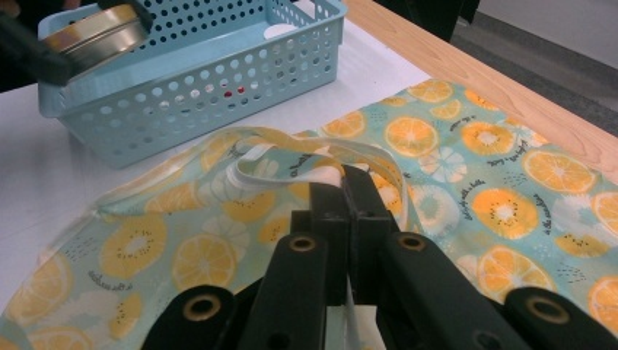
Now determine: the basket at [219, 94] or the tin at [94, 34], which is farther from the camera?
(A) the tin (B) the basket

(B)

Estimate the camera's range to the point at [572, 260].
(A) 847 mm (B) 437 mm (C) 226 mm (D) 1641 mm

(C)

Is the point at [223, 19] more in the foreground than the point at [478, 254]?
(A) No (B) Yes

(A)

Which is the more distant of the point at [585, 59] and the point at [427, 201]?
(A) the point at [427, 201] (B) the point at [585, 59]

(B)

